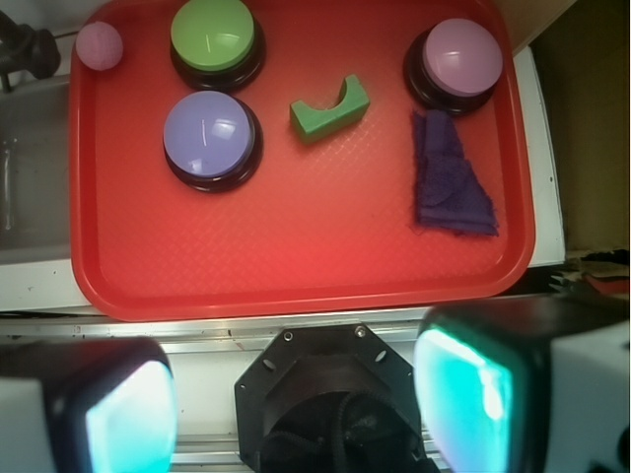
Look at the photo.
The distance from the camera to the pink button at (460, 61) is eleven inches.
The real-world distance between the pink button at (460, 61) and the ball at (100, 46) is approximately thirteen inches.
